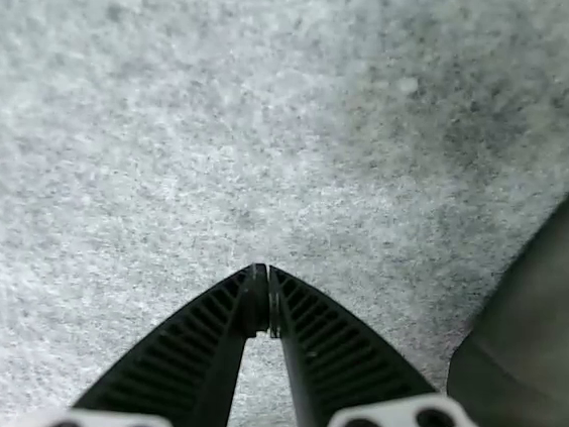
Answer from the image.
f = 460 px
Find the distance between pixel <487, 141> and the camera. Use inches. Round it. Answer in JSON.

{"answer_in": 5}

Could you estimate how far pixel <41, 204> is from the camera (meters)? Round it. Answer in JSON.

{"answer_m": 0.15}

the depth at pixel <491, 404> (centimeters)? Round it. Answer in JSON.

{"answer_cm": 17}

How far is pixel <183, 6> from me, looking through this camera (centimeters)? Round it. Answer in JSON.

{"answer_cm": 11}

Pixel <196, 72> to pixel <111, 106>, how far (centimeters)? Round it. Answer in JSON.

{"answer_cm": 3}

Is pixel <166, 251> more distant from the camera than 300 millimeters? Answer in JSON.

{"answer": false}

